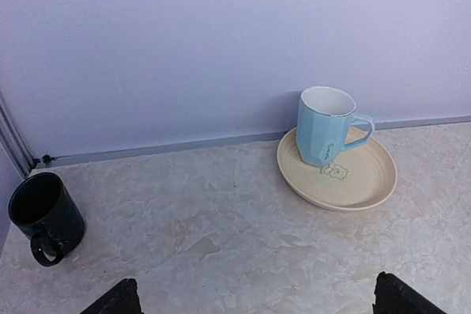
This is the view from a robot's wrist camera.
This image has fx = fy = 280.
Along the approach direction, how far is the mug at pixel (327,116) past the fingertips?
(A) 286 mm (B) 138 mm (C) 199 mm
A
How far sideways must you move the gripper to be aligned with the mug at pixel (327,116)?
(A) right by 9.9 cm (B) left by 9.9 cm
A
